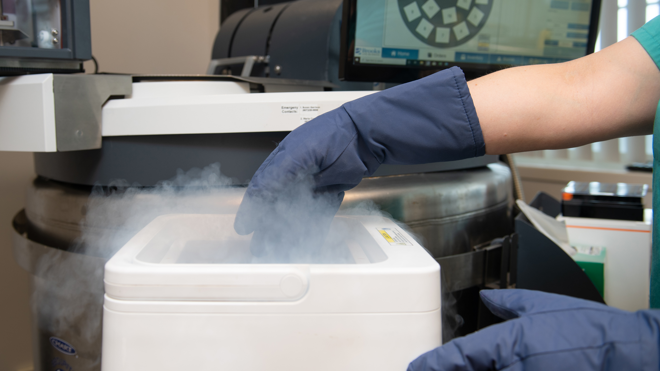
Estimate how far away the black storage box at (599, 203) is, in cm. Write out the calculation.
Opposite edges: (561, 197), (642, 202)
Real size ≈ 15.2 cm
Size in the image = √((642 - 561)² + (202 - 197)²) = 81 px
Focal length ≈ 460 px
Depth = focal length × real size / size in the image = 460 × 15.2 / 81 = 86.3 cm
